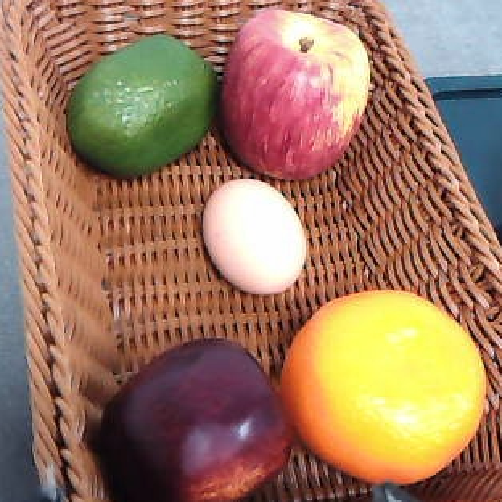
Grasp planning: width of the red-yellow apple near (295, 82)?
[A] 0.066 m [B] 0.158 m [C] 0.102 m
[A] 0.066 m

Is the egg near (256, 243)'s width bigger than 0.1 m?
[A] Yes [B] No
[B] No

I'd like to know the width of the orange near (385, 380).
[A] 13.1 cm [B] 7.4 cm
[B] 7.4 cm

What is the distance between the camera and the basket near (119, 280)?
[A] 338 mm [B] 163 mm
[A] 338 mm

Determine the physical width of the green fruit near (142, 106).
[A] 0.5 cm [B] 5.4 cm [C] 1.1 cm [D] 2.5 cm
[B] 5.4 cm

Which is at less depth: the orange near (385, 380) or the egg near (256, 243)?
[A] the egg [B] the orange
[B] the orange

